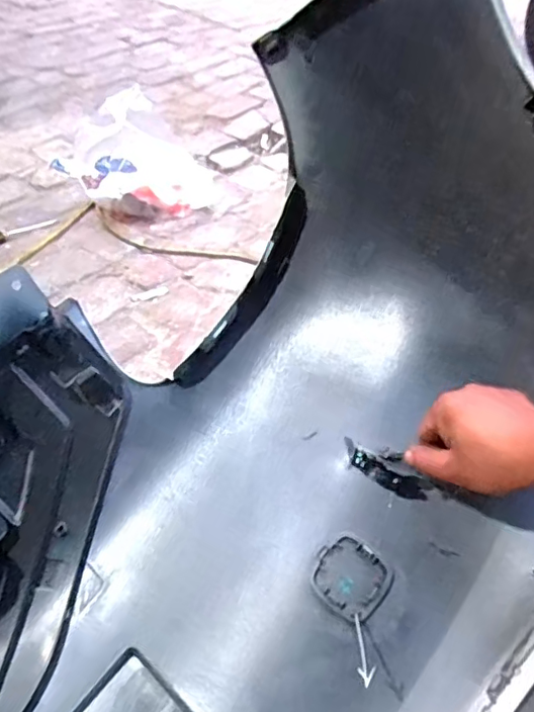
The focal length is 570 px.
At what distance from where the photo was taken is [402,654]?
48.5 cm

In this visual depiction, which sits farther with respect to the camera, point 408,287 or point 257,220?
point 257,220

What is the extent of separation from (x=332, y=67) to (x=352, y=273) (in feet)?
0.681

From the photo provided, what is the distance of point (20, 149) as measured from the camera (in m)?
1.457

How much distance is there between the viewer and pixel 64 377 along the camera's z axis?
0.607 meters

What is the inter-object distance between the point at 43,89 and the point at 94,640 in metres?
1.667

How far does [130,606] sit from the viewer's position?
1.831ft

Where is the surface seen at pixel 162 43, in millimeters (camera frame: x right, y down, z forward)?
(-374, -1114, 2033)

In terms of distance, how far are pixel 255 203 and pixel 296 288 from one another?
75.0 centimetres

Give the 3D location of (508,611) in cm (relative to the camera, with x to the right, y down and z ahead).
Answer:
(20.7, 21.9, 48.9)

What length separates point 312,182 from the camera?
61.8 cm

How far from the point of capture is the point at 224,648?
0.511m

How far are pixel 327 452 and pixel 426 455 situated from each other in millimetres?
106

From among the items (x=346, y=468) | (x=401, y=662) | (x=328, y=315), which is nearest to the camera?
(x=401, y=662)

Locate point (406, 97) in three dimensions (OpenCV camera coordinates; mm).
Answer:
(131, -244, 538)

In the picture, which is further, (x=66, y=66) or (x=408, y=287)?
(x=66, y=66)

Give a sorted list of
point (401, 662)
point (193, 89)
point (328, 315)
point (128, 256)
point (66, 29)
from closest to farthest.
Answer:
point (401, 662), point (328, 315), point (128, 256), point (193, 89), point (66, 29)

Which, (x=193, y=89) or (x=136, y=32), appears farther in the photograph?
(x=136, y=32)

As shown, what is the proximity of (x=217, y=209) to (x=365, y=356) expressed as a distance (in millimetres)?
816

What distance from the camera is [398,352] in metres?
0.597

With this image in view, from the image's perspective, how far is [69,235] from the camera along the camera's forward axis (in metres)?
1.225

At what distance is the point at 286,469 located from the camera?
1.894 ft

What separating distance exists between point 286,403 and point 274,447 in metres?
0.051
